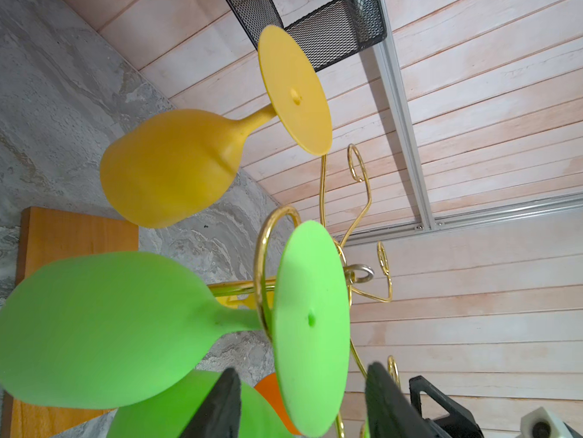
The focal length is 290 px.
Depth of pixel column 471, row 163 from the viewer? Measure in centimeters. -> 68.5
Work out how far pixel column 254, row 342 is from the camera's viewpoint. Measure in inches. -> 24.3
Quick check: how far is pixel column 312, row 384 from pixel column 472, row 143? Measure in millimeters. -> 693
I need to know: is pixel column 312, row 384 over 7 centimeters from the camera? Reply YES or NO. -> YES
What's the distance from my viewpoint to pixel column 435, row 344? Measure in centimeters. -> 80.6
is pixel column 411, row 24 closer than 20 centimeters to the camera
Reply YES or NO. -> NO
